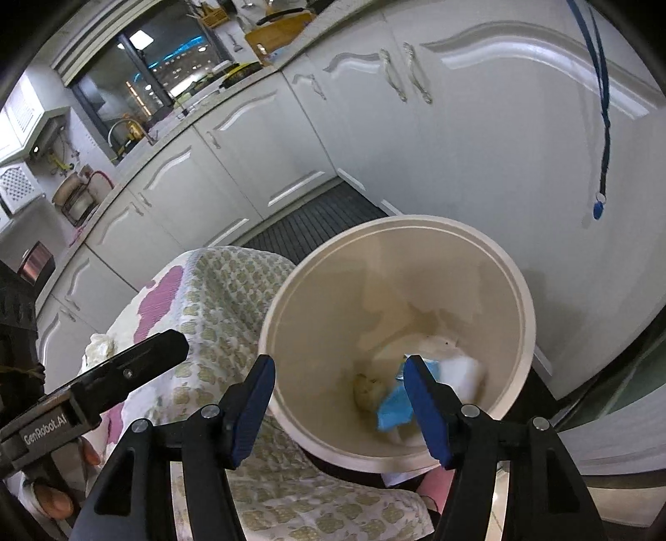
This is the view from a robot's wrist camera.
Query: Depth reading at the spot at pixel [377, 284] (centimeters)? Reply in plain English.
Result: Roughly 36.6 centimeters.
Query: Length of the straight line joining the pale crumpled wad @ [366, 389] and the spot at pixel [135, 231] (centimeters)? Reply in plain English.
Result: That's roughly 139.9 centimeters.
Query: Check which of the spot at pixel [203, 367] and the pale crumpled wad @ [366, 389] is farther from the camera. Reply in plain English.
Result: Farther: the pale crumpled wad @ [366, 389]
Query: closer to camera: the spot at pixel [135, 231] or the spot at pixel [536, 302]? Reply in plain English.
Result: That would be the spot at pixel [536, 302].
Query: At what distance from the camera does the spot at pixel [335, 211] appear (centimeters)? Reply in plain English.
Result: About 117.0 centimeters.
Query: For the spot at pixel [546, 367] and the spot at pixel [237, 238], which is farther from the camera? Reply in plain English.
Result: The spot at pixel [237, 238] is farther.
Query: Find the real distance, not the image one, between the spot at pixel [536, 302] and the spot at pixel [546, 367]. Measure in centimeters. Reply in plain English.
Result: Close to 15.3 centimeters.
Query: Based on this photo, what's the distance between the spot at pixel [377, 284] and the spot at pixel [203, 367] (centimeters)? Reply in plain English.
Result: Somewhere around 25.4 centimeters.
